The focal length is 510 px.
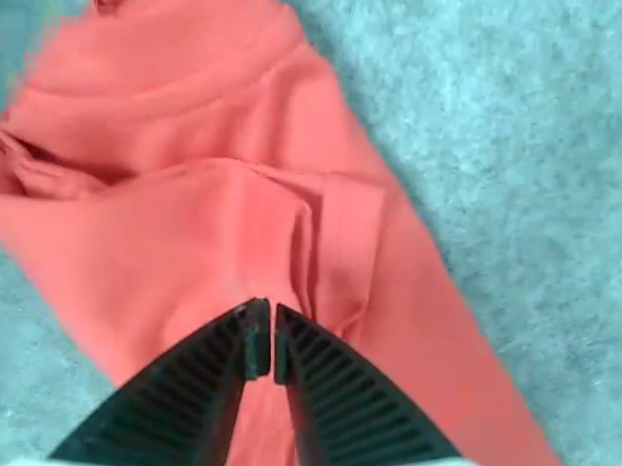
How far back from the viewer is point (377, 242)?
0.159m

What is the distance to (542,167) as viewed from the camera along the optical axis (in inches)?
6.58

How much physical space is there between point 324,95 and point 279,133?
1.7 centimetres

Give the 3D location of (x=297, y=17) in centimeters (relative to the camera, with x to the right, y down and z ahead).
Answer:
(-0.4, -6.1, 14.5)

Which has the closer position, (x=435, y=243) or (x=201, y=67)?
(x=201, y=67)

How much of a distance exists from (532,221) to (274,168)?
0.090 metres

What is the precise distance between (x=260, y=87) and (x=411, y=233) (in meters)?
0.066

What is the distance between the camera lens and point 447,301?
0.172 meters

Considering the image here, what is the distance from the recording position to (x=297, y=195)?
15.3 cm

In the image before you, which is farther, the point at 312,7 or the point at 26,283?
the point at 26,283

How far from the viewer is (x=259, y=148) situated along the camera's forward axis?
0.149 meters

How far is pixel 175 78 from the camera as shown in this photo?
0.461 ft

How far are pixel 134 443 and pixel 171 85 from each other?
96 mm

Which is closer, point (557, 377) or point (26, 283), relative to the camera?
point (26, 283)

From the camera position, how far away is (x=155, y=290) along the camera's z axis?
0.517 feet

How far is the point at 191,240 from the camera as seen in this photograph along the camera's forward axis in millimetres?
154

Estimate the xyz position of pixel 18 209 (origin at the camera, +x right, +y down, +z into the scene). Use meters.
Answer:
(-0.083, -0.007, 0.144)
